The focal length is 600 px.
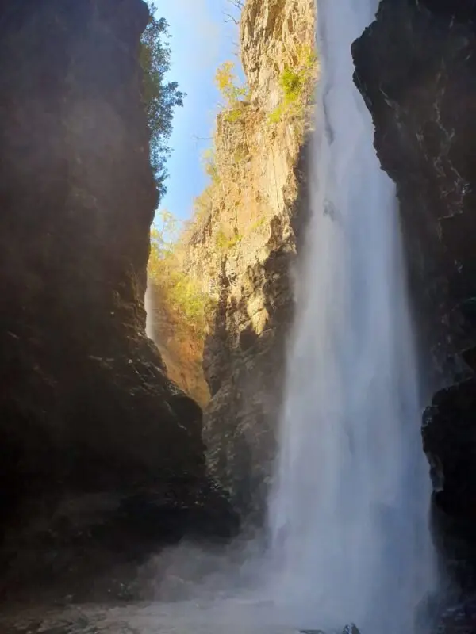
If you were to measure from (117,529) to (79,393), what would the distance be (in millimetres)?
2850

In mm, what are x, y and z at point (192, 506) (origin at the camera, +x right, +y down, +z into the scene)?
(-1028, 4283, 13414)

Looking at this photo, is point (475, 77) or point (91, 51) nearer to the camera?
point (475, 77)

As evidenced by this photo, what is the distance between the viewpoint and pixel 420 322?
12.6m

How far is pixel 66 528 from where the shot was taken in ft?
36.8

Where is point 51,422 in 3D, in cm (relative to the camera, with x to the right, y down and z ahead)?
(-365, 205, 1161)

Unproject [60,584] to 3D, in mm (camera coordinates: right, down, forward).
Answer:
(-3224, 4869, 10820)

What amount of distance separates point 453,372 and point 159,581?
7.15 meters

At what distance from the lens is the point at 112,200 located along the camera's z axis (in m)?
14.1

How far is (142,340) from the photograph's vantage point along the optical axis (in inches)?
538

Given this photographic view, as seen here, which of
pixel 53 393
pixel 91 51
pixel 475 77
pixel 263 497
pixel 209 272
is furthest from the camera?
pixel 209 272

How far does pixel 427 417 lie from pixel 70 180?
8.72 metres

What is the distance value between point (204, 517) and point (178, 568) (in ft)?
4.54

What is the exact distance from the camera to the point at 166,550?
12.9 metres

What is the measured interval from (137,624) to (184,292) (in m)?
18.3

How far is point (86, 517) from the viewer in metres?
11.6

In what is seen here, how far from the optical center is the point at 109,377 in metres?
12.4

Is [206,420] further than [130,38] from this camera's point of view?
Yes

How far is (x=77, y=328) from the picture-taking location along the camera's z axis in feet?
40.4

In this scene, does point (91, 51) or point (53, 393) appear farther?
point (91, 51)

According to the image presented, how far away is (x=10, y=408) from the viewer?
11086 mm

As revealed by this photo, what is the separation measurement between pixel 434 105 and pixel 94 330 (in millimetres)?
7865

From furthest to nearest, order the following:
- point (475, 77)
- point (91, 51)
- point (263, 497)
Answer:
point (263, 497)
point (91, 51)
point (475, 77)
